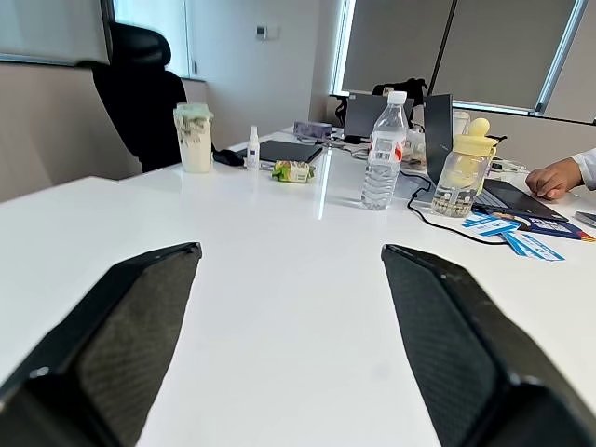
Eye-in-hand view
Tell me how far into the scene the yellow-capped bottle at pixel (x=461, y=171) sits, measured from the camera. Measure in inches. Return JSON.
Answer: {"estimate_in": 22.0}
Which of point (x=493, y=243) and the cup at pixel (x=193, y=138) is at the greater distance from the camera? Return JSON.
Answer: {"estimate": "cup at pixel (x=193, y=138)"}
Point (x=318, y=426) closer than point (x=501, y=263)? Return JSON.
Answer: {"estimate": true}
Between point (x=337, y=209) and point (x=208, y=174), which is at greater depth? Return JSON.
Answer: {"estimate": "point (x=208, y=174)"}
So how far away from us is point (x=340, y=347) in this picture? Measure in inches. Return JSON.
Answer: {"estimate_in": 10.4}
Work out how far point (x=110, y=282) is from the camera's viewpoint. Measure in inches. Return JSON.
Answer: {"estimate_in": 2.5}
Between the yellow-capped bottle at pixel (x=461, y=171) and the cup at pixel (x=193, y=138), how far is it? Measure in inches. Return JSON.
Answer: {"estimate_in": 22.6}
